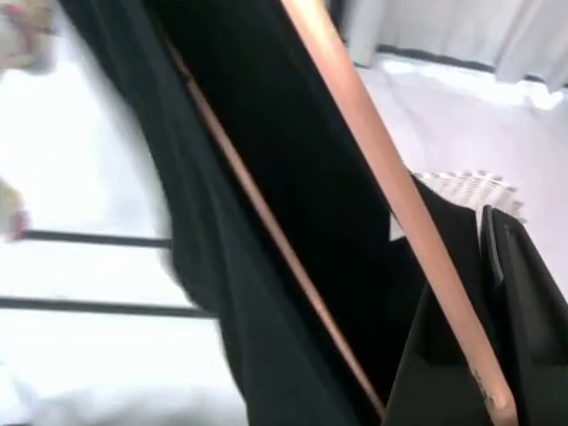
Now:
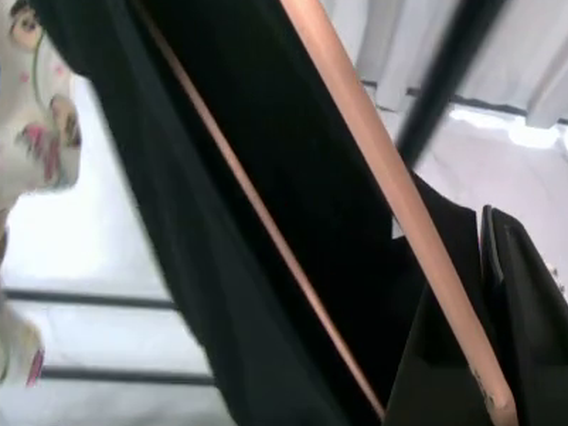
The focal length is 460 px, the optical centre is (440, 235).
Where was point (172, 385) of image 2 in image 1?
[155, 318]
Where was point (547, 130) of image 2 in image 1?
[514, 86]
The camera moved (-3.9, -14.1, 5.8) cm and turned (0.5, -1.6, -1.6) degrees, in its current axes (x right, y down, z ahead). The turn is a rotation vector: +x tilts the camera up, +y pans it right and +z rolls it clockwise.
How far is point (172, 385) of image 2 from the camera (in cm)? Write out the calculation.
Match in image 1: (155, 318)
Lens distortion: small
With the camera's turn undone = (155, 318) rotated by (-0.5, 1.6, 1.6) degrees = (170, 313)
Parallax in y = 313 - 385 = -72 px
Pixels from centre = 313 - 235 = 78 px
Depth = (focal length * move down - pixels from centre * move ahead) / parallax = (460 * (-14.1) - 78 * 5.8) / (-72) = (-6486 - 452.4) / (-72) = -6938.4 / (-72) = 96.4 cm
